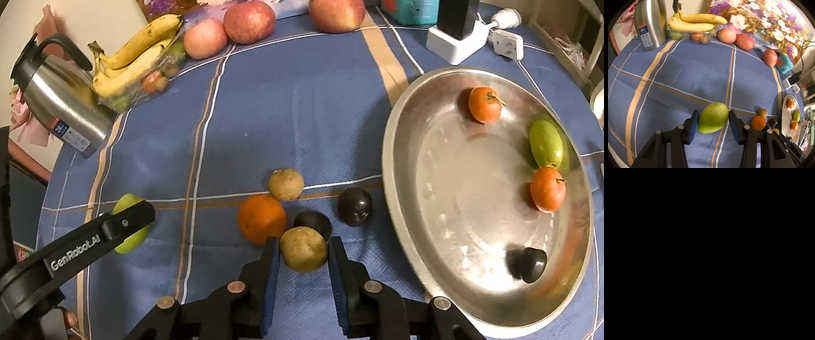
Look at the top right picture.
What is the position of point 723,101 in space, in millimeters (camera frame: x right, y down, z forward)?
(24, 23, 177)

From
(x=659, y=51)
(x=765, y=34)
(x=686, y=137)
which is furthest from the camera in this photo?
(x=765, y=34)

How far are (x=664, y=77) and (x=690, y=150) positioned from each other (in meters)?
0.177

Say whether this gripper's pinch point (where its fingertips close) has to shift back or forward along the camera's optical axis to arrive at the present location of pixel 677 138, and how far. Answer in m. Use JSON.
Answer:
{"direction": "back", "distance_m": 0.073}

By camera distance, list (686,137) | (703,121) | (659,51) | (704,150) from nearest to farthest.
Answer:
(686,137), (703,121), (704,150), (659,51)

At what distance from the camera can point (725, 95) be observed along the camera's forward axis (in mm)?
183

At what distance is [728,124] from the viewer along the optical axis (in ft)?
0.520

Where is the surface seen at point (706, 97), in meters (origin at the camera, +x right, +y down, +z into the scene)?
(-0.014, 0.015, 0.173)

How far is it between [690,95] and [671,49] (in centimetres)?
17.4

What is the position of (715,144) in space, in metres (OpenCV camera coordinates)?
(0.006, 0.109, 0.137)

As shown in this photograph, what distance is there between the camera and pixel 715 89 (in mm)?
185

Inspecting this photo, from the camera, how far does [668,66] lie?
0.185 meters

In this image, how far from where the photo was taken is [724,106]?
0.111 m

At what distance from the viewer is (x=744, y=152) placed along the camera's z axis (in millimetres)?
46

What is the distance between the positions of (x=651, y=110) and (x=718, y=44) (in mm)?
294

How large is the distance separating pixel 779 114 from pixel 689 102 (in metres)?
0.286

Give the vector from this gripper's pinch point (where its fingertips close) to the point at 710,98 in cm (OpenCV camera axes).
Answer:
(-0.5, -1.8, 4.3)

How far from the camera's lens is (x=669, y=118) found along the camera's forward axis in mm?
139

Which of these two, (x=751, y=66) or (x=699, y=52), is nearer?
(x=699, y=52)

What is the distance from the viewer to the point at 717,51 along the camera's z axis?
239 millimetres

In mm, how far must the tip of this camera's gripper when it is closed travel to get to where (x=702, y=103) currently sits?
42

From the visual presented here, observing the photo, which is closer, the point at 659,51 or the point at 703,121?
the point at 703,121

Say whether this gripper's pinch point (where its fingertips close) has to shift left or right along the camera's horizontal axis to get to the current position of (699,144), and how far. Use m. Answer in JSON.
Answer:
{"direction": "left", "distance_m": 0.027}

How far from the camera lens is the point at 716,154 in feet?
0.415

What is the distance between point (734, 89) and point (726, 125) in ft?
0.298

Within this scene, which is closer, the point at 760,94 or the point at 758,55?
the point at 760,94

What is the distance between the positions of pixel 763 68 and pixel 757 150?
282mm
